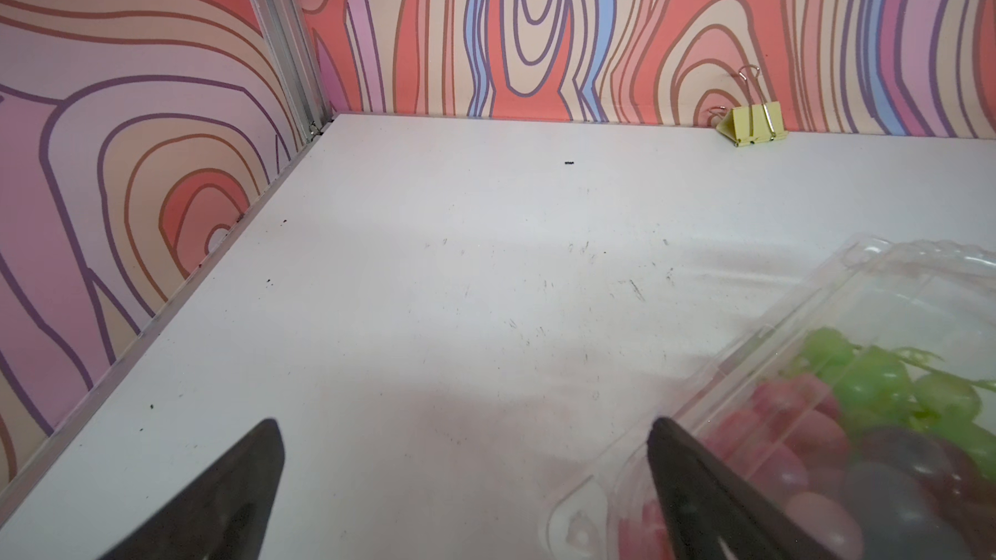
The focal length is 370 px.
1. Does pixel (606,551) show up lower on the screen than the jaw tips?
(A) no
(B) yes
B
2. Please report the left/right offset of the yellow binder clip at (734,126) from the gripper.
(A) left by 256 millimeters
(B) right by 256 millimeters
B
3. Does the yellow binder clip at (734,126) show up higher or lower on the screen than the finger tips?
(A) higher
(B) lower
A
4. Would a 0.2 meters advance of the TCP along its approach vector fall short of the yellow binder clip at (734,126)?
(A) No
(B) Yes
B
